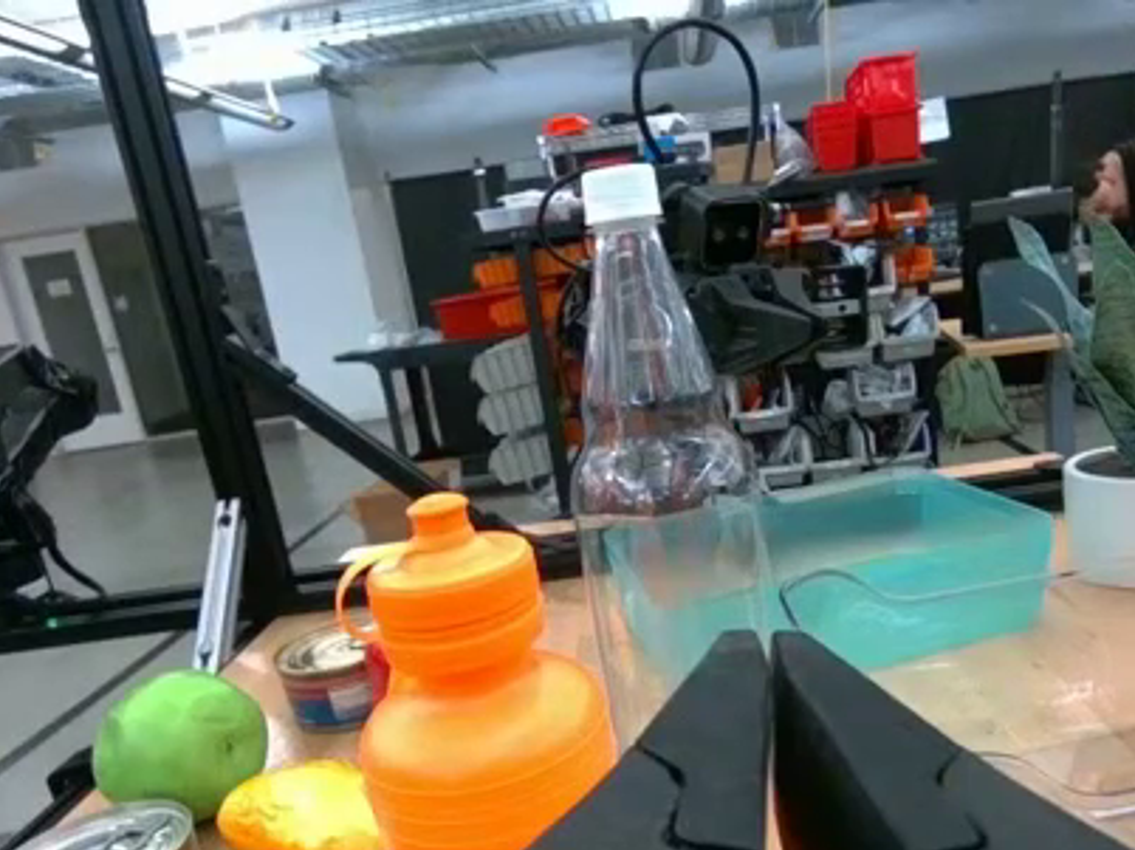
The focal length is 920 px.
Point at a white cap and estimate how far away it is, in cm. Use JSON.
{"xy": [619, 187], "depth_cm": 36.6}
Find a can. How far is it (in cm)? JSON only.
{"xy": [136, 834], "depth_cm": 41.5}
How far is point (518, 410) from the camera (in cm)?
278.7
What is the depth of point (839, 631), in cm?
53.4
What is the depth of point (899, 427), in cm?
228.8
